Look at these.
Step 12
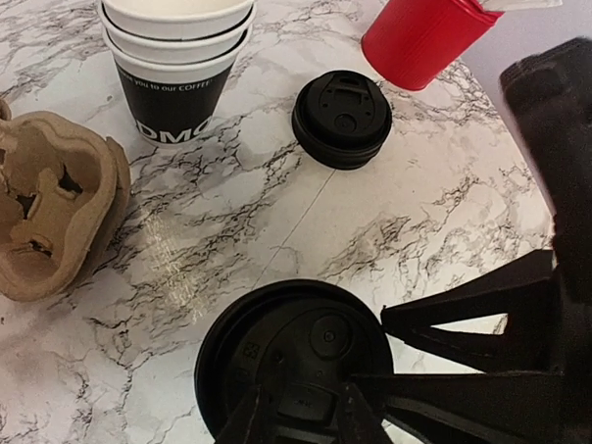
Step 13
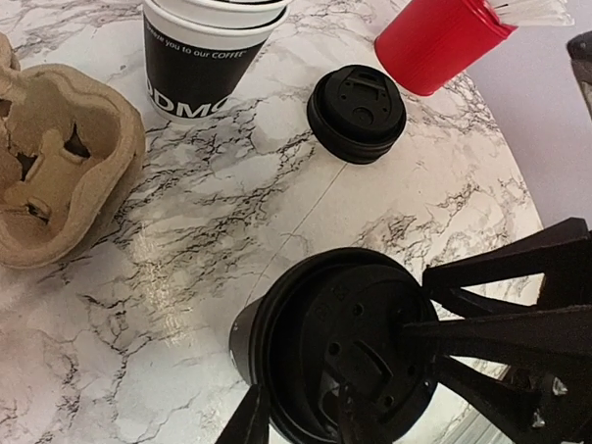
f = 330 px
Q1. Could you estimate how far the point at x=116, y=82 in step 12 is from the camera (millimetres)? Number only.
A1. 249

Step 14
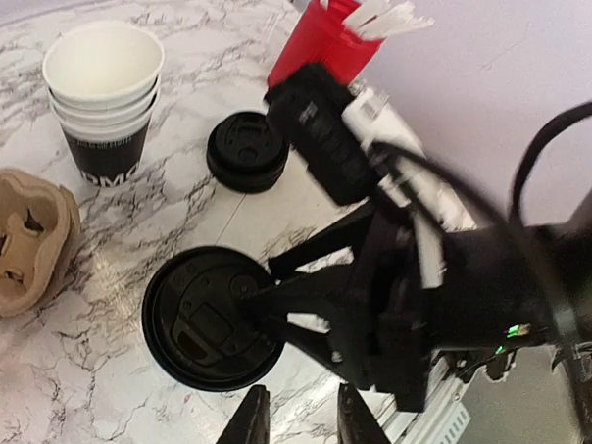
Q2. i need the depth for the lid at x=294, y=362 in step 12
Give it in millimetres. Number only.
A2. 121

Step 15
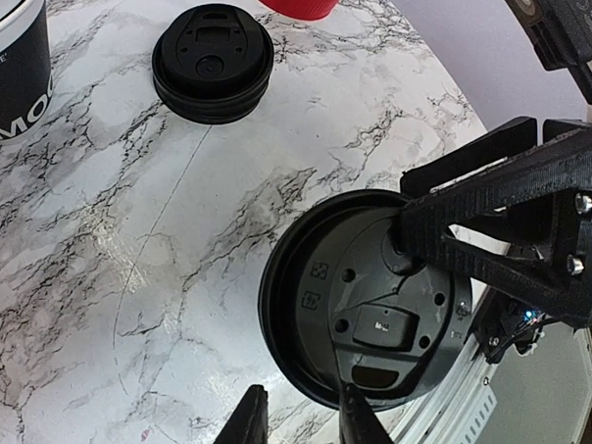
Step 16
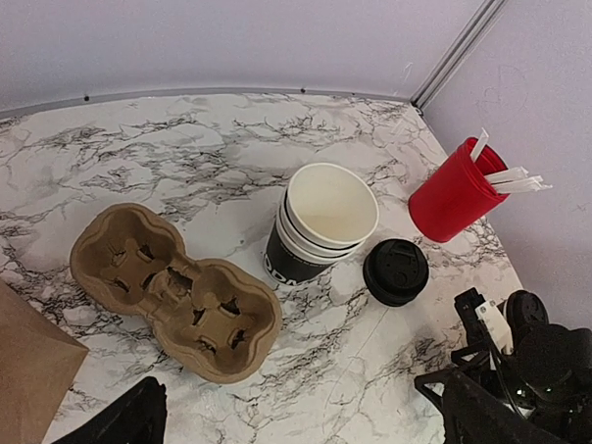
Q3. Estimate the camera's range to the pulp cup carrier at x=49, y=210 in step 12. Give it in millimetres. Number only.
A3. 182

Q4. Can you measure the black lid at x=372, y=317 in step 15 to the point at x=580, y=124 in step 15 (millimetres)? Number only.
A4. 112

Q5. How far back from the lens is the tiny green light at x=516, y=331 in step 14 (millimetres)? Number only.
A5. 107

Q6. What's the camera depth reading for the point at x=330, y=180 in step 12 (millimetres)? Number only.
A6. 291

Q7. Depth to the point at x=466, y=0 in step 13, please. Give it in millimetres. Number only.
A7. 247

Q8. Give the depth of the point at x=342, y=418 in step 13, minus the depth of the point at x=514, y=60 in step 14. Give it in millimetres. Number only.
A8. -336

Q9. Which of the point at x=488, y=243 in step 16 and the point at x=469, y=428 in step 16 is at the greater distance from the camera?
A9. point at x=488, y=243 in step 16

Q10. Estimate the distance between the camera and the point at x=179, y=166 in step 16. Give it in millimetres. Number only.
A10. 430

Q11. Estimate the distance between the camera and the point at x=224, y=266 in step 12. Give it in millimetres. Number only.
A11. 238

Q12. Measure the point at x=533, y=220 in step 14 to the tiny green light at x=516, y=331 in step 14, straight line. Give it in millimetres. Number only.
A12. 532

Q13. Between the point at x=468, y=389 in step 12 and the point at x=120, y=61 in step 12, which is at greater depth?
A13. point at x=120, y=61 in step 12

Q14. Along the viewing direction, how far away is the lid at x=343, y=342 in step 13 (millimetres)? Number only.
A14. 110

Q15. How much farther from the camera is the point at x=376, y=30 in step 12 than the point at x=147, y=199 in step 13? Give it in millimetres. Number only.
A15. 127

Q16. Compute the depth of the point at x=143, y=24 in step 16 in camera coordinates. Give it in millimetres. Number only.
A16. 396

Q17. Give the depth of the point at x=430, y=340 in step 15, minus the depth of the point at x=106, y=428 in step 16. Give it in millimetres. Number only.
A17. 55

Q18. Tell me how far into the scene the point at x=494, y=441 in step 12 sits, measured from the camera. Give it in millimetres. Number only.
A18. 65

